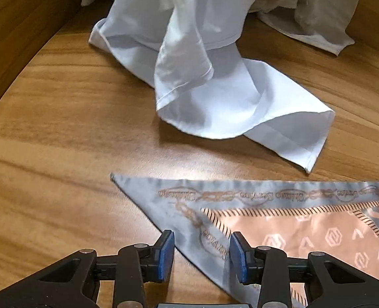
please estimate depth for the point at 231,87
0.23 meters
How long would a straight line from the wooden tabletop at 52,132 to the point at 199,229 be?
0.16 meters
How far is the wooden tabletop at 52,132 from where the picture was taken?
0.21 meters
Say the depth of the point at 279,247.
0.16 meters
